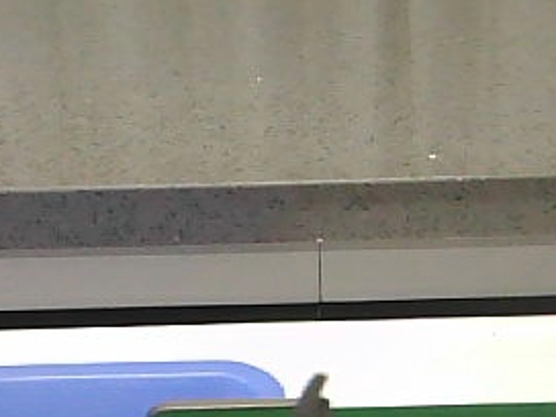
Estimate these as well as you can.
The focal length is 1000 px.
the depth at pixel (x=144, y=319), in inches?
Depth: 24.8 in.
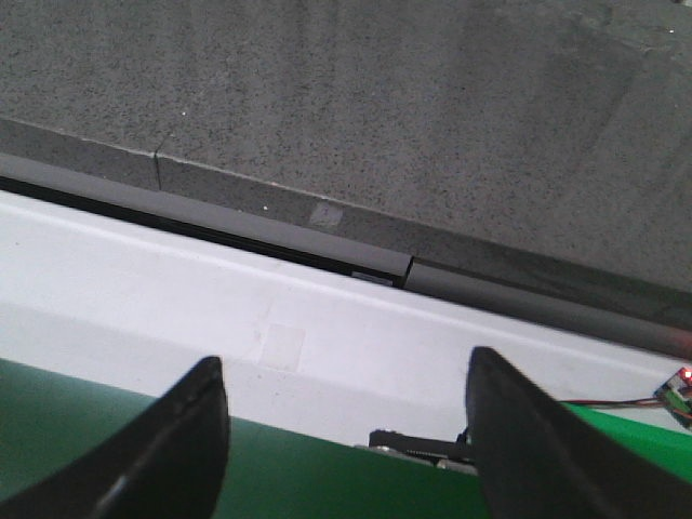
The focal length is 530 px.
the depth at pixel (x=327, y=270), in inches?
Depth: 19.9 in.
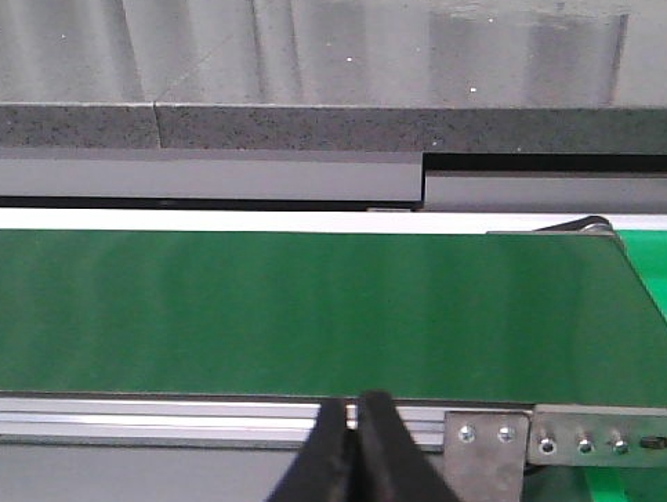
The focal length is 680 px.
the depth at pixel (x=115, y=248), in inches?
Depth: 15.7 in.
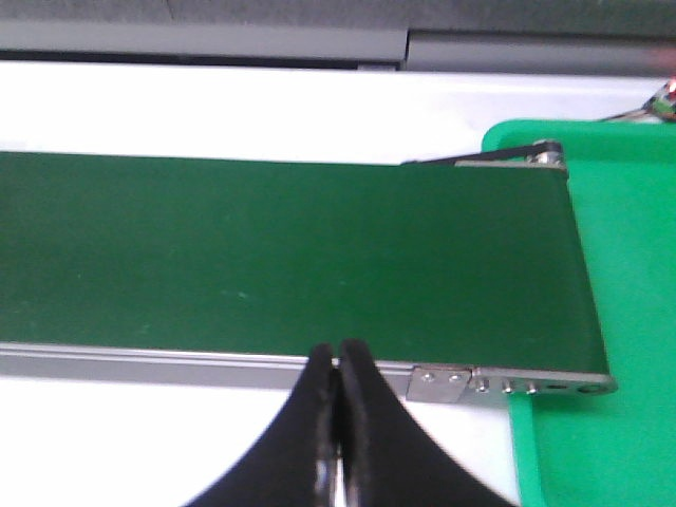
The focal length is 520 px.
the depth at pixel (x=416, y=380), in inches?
Depth: 12.4 in.
